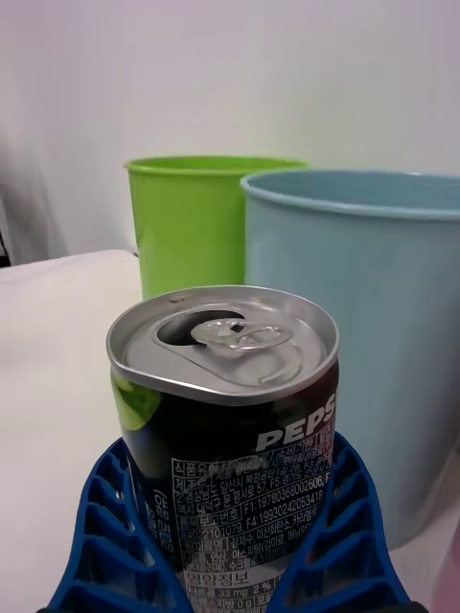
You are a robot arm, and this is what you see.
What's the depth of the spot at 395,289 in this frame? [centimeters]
16.1 centimeters

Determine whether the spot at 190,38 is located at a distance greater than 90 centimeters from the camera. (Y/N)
N

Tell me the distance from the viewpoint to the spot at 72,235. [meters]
1.182 meters

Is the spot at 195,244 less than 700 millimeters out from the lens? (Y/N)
Y

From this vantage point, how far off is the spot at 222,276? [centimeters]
30.0 centimeters

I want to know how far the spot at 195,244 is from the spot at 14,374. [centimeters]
27.8 centimeters

